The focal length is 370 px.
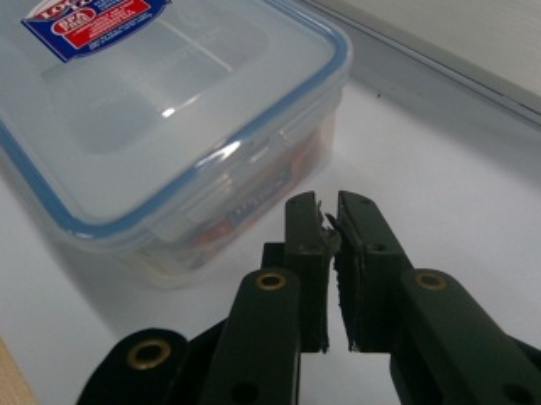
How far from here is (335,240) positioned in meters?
0.09

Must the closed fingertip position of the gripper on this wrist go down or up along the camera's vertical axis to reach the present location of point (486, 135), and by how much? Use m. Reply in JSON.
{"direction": "up", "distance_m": 0.043}

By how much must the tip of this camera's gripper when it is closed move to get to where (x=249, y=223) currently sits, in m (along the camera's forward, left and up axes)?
(0.071, 0.027, -0.004)

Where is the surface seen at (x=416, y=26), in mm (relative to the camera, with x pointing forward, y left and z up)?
(217, -89, 108)

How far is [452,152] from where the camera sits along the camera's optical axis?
188mm

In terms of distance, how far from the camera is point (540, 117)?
0.608 feet

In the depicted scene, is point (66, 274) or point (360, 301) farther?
point (66, 274)

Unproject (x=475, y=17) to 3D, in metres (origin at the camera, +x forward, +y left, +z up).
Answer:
(0.215, -0.126, 0.114)

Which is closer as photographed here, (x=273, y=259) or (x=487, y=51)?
(x=273, y=259)

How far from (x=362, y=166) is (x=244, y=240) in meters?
0.07

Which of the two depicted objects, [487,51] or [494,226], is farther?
[487,51]

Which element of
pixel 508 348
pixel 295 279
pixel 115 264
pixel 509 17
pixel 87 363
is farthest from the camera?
pixel 509 17

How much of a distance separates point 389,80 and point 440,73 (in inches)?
1.22

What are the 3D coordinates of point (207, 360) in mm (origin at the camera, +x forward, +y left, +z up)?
(61, 10, -26)

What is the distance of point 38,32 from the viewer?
15.9cm

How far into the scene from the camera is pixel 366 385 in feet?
0.47

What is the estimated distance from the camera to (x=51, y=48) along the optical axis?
0.15 meters

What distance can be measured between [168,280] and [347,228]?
0.11m

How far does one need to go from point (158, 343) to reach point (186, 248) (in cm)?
12.3

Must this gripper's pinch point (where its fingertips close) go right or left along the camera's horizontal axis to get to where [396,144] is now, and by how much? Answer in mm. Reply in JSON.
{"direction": "right", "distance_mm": 52}

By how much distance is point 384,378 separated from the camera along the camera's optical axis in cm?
14.2

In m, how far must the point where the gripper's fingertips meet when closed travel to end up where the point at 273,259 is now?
0.03

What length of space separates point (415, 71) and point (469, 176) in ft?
0.26

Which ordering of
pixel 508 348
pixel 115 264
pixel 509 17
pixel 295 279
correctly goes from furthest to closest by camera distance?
pixel 509 17
pixel 115 264
pixel 295 279
pixel 508 348

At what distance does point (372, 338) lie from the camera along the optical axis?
7.5cm

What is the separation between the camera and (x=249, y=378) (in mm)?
49

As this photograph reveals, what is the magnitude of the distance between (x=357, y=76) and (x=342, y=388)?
17.3cm
